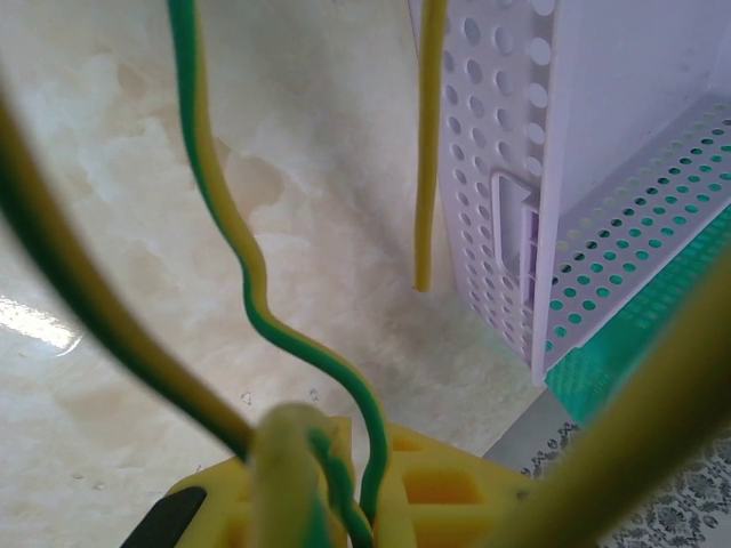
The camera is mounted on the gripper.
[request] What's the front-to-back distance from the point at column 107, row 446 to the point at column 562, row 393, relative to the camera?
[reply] Around 29.5 cm deeper.
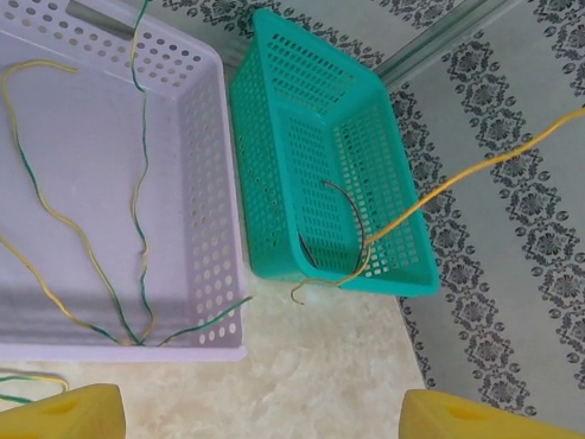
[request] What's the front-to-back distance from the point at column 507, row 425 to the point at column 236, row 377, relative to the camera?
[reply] Around 38.9 cm deeper.
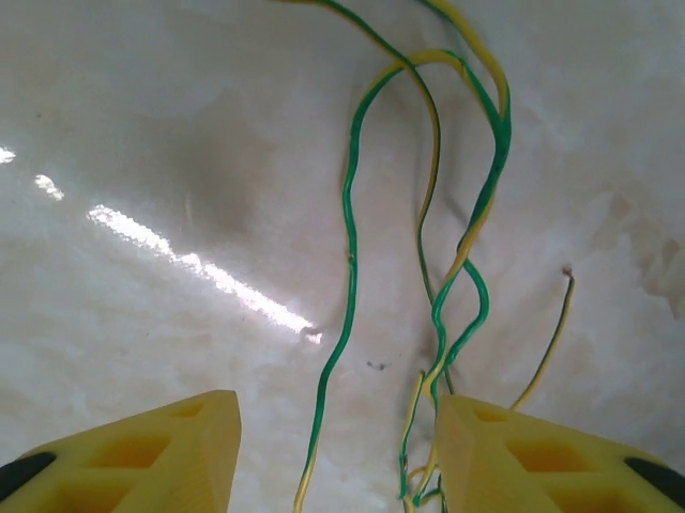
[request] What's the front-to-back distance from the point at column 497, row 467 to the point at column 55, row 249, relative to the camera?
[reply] Around 5.2 cm deeper.
